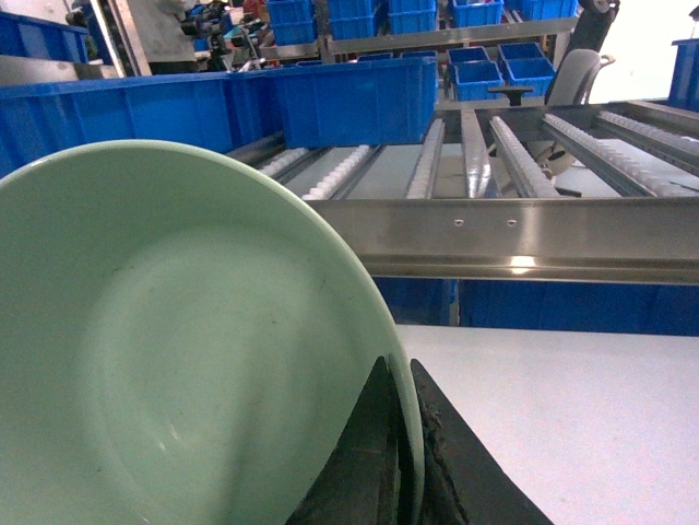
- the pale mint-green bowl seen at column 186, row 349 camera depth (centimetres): 13.1
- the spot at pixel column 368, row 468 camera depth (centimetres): 6.7
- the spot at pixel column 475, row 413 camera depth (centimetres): 47.5
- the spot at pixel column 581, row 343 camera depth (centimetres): 55.0
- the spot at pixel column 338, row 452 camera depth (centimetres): 7.0
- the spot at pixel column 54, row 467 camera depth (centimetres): 12.4
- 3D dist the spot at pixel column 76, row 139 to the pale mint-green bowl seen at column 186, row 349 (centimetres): 58.6
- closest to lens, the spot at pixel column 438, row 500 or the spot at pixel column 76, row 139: spot at pixel column 438, row 500
